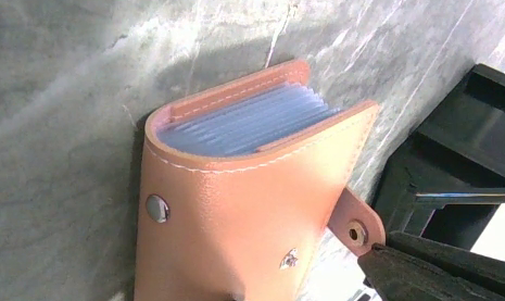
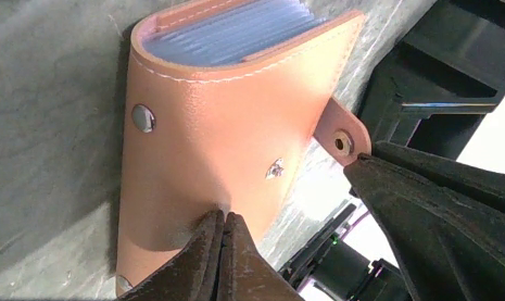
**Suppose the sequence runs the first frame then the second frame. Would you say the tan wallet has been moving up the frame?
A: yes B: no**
A

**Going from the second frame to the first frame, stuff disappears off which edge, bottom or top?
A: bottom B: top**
A

